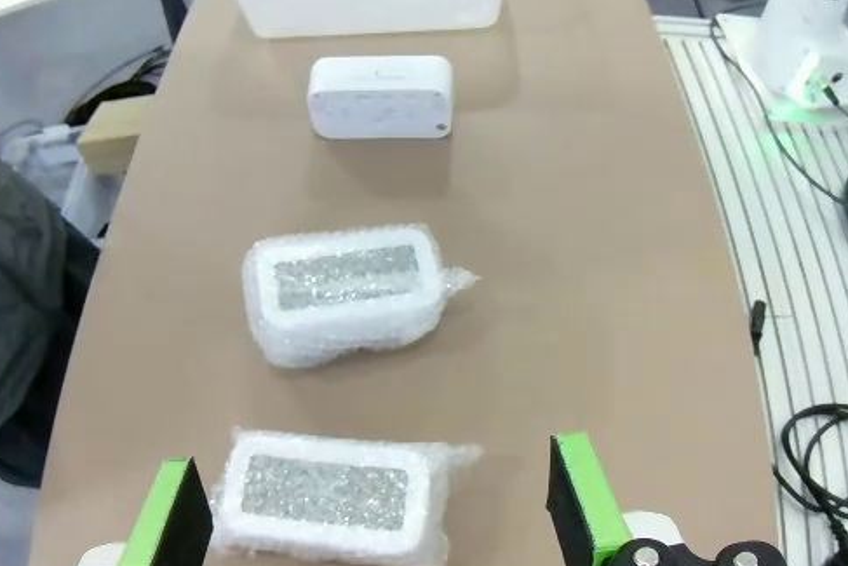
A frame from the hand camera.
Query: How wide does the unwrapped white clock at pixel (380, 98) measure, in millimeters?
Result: Roughly 81 mm
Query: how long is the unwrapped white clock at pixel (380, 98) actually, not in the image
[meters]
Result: Roughly 0.133 m
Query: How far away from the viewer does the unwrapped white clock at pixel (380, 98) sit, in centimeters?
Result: Roughly 56.4 cm
